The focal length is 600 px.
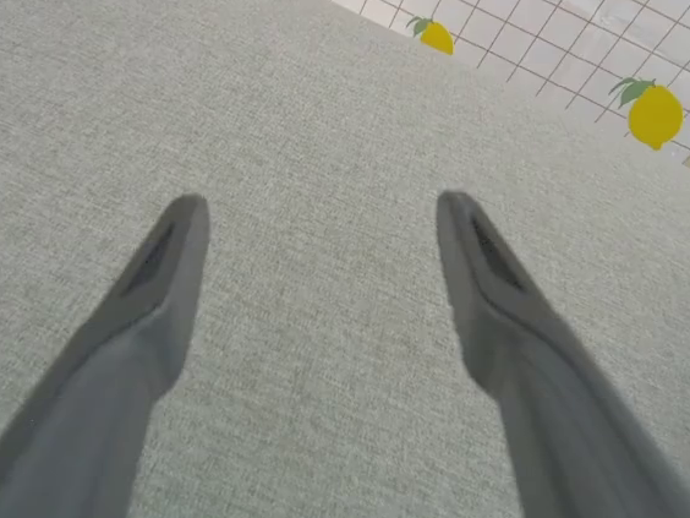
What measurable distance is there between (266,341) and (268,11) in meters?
0.225

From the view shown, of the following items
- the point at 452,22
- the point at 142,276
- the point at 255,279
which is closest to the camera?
the point at 142,276

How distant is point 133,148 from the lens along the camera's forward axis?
0.717ft

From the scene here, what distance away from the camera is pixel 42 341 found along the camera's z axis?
0.530 feet

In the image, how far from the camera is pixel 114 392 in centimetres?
7.6

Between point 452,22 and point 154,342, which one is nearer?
point 154,342

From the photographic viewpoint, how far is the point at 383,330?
0.675ft

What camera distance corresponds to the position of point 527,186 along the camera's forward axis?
29.7 centimetres

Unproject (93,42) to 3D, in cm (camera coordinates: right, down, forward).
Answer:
(-11.4, -9.8, 25.3)

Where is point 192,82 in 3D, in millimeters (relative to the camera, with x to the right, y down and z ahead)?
(-69, -79, 257)

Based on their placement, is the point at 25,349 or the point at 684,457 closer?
the point at 25,349

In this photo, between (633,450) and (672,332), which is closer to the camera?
(633,450)

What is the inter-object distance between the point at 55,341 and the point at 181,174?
0.079 metres

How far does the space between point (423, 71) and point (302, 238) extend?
0.181 meters

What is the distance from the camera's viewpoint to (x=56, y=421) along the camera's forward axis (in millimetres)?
70

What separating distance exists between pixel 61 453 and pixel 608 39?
36.09 inches

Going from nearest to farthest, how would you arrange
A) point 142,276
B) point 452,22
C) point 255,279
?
1. point 142,276
2. point 255,279
3. point 452,22

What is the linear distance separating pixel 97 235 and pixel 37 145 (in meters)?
0.047

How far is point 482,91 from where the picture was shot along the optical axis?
0.369 m

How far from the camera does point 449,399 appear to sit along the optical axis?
7.81 inches

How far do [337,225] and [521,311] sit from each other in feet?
0.489

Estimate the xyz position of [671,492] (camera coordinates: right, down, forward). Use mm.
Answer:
(32, 23, 64)

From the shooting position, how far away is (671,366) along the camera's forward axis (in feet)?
0.812
